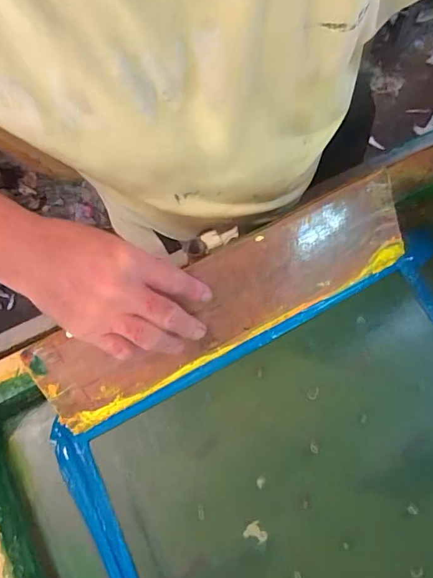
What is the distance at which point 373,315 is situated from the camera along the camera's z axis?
45.6 cm

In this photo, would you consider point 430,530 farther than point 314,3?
Yes

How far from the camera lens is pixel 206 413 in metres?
0.43

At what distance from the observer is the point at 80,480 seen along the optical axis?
1.339 feet

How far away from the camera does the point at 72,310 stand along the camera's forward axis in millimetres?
336

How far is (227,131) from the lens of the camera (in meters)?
0.34

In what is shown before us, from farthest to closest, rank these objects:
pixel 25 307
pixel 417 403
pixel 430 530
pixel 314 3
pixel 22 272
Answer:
pixel 25 307, pixel 417 403, pixel 430 530, pixel 22 272, pixel 314 3

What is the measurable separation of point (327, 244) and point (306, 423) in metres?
0.18

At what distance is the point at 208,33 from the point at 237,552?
42.6 centimetres

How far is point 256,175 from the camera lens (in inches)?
15.60

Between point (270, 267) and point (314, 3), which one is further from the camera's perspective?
point (270, 267)

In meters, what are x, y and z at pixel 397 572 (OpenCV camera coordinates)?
(0.166, 0.261, 0.372)

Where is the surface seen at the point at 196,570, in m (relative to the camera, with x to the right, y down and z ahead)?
(-0.019, 0.267, 0.381)

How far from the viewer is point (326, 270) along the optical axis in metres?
0.43

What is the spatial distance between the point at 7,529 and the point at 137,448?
0.443 feet

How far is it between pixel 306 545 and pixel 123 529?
0.18m

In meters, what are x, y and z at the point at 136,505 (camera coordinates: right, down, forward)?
(-0.079, 0.214, 0.400)

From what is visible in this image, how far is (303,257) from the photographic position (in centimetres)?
41.7

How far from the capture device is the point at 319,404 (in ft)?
1.40

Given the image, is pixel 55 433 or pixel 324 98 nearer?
pixel 324 98

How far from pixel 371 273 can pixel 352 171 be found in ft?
0.53

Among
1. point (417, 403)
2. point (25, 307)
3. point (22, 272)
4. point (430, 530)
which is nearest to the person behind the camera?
point (22, 272)

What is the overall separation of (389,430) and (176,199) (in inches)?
12.21
